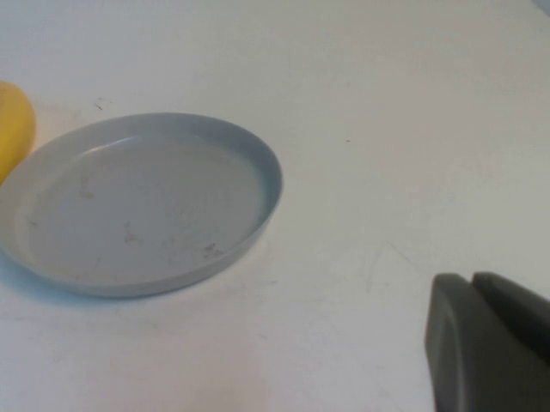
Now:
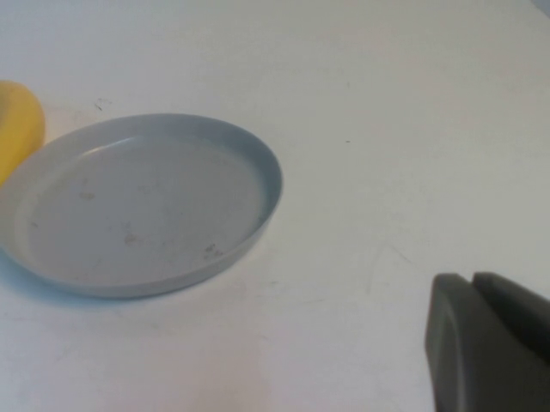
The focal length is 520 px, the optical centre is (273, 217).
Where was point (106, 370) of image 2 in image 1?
[106, 370]
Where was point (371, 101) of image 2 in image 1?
[371, 101]
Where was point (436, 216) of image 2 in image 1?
[437, 216]
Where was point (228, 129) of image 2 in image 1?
[227, 128]
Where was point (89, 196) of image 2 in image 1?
[89, 196]
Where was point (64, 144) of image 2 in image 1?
[64, 144]
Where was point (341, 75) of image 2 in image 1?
[341, 74]
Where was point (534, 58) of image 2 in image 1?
[534, 58]
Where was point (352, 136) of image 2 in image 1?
[352, 136]
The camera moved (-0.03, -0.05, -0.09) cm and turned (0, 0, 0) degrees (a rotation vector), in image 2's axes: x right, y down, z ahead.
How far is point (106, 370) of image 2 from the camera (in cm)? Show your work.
Match in image 1: (106, 370)
Lens distortion: small
With the camera's turn undone = (106, 370) rotated by (0, 0, 0) degrees = (106, 370)
Shift in x = 106 - 106 = 0 px, too small to triangulate
Depth by eye ~ 27.3 cm
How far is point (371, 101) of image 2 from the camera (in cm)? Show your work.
Match in image 1: (371, 101)
Lens distortion: small
With the camera's turn undone = (371, 101) rotated by (0, 0, 0) degrees = (371, 101)
Shift in x = 371 - 371 = 0 px, too small to triangulate
Depth by eye ~ 47.0 cm
